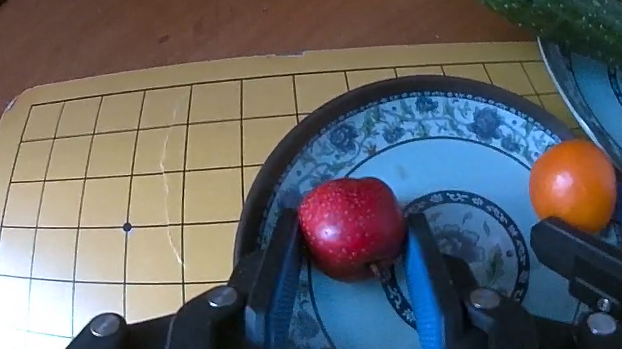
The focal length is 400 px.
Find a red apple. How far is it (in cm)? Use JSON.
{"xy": [353, 227], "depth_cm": 10.3}
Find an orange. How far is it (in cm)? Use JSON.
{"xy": [573, 186], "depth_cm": 11.2}
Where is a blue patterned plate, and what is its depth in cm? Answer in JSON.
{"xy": [430, 110], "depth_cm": 16.1}
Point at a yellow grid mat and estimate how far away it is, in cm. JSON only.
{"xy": [108, 171], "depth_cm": 14.3}
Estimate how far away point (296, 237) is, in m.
0.105
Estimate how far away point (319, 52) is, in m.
0.188
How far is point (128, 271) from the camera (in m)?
0.121
